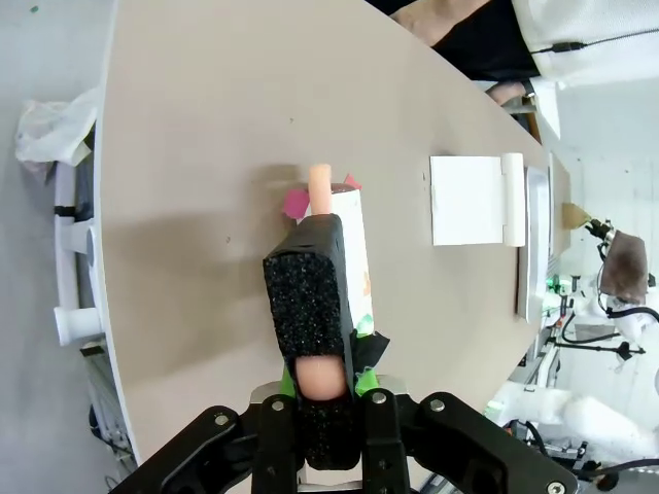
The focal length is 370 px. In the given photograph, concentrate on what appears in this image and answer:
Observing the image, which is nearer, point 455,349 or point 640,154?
point 455,349

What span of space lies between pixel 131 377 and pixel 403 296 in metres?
0.269

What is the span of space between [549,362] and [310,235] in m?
2.717

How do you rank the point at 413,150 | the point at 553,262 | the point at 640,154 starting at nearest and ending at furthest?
the point at 413,150 < the point at 553,262 < the point at 640,154

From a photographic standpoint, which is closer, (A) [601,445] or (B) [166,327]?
(B) [166,327]

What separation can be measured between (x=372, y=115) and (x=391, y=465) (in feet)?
0.975

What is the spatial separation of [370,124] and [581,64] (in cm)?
48.3

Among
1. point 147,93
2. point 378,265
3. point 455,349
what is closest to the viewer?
point 147,93

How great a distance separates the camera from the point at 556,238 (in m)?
1.986

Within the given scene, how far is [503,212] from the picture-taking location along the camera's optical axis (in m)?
0.403

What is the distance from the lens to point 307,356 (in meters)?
0.103

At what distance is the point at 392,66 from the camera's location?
33.6 centimetres

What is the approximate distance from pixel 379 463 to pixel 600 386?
14.250ft

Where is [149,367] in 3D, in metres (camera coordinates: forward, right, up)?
(0.179, -0.101, -0.055)

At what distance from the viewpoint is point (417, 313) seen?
40.0 cm

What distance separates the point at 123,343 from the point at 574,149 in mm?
4021

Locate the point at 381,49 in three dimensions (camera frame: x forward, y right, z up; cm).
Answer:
(32.1, 4.4, 21.1)

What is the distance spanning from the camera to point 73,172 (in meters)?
0.725

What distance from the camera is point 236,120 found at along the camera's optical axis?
0.211 meters

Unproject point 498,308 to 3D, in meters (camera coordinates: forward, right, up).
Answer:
(0.655, 0.306, -0.080)

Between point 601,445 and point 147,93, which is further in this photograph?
point 601,445

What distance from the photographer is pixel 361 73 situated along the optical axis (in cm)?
30.0

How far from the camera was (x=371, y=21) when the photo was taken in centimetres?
30.5
